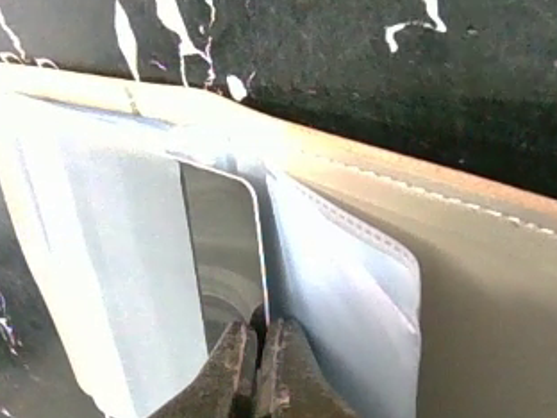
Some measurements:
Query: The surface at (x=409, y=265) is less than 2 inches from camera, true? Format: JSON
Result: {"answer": false}
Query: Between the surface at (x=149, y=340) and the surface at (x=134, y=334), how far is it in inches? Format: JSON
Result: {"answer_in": 0.2}
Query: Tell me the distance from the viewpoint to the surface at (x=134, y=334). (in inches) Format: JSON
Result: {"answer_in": 7.8}
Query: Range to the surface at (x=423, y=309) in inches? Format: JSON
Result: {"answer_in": 5.1}
